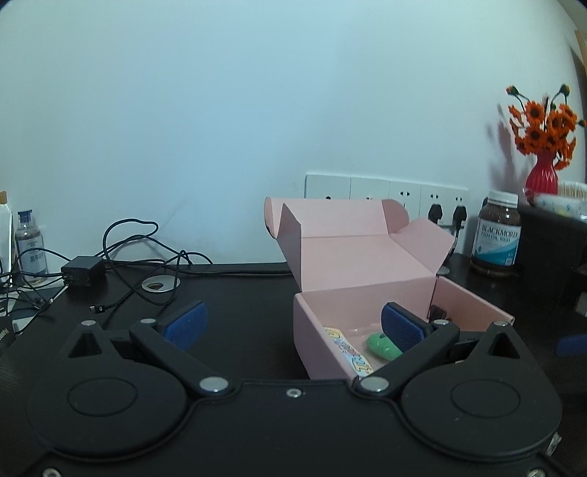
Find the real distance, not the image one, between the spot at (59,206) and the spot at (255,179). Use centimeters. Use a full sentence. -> The spot at (255,179) lies at a distance from the spot at (59,206) of about 40.4cm.
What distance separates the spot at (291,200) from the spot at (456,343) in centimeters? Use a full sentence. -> The 3D distance between the spot at (291,200) and the spot at (456,343) comes to 30.1cm.
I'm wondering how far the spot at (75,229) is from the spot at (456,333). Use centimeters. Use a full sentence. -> The estimated distance from the spot at (75,229) to the spot at (456,333) is 58.4cm.
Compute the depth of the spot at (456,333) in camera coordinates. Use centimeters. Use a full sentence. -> Seen from the camera, the spot at (456,333) lies at a depth of 7.8cm.
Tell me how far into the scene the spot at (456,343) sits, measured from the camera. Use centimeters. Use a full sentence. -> The camera sees the spot at (456,343) at a depth of 7.6cm.
